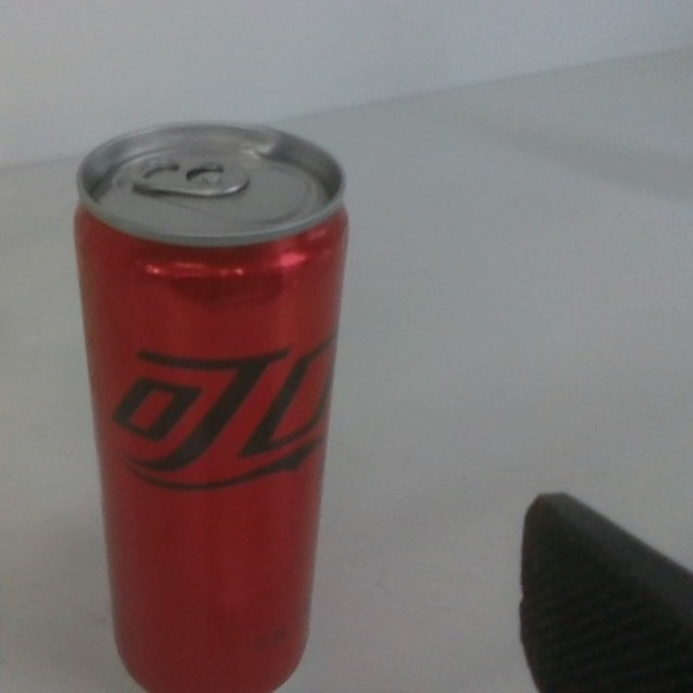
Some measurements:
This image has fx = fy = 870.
Q1. How far left/right, up/down and in/out from the fingertips is the red soda can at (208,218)? Round it.
A1. left 1cm; up 4cm; forward 6cm

